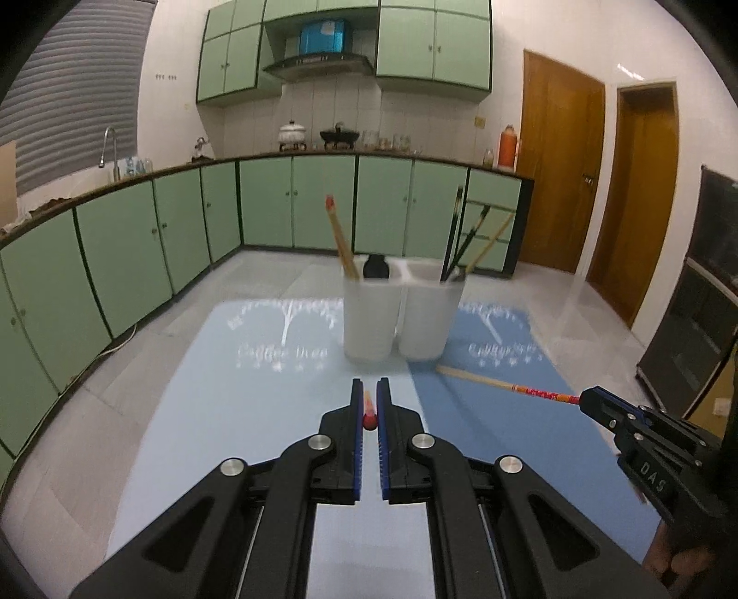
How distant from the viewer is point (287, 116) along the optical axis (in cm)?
198.9

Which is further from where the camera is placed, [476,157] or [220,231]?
[476,157]

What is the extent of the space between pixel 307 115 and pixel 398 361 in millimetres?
2449

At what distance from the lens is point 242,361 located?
0.36m

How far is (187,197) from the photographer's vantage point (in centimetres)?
135.2

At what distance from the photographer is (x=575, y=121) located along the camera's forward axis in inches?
60.27

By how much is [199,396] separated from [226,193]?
6.414ft

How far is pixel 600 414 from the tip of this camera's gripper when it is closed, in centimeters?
16.1

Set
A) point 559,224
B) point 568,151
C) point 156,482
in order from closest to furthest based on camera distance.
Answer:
1. point 156,482
2. point 568,151
3. point 559,224

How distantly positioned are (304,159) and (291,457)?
202.9cm

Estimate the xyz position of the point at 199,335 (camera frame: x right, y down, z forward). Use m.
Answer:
(-0.274, 0.036, 0.399)

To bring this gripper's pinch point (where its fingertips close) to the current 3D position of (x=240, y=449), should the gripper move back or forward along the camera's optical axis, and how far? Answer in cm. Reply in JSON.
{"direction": "forward", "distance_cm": 11.9}

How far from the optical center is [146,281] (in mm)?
1154

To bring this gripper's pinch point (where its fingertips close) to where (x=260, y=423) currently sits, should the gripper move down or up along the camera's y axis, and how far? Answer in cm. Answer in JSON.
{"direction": "down", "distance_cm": 8.7}

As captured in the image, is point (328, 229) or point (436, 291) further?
point (328, 229)

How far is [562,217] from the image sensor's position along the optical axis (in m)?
2.05

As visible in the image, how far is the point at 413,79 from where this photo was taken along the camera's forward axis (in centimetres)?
139.6

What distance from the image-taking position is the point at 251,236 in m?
2.09

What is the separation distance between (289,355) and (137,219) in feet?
4.35

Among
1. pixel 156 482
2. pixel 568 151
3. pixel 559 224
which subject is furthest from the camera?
pixel 559 224

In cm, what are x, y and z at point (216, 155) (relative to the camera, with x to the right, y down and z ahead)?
(-145.4, -150.8, 210.8)

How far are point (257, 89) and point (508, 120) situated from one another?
6.718 feet

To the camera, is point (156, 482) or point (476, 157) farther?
point (476, 157)

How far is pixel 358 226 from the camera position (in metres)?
1.93

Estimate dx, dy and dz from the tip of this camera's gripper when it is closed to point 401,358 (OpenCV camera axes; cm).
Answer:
(4.6, 2.9, 26.3)

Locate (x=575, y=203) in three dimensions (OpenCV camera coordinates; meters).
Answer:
(1.910, -1.018, 1.944)

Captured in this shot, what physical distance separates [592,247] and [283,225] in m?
2.79
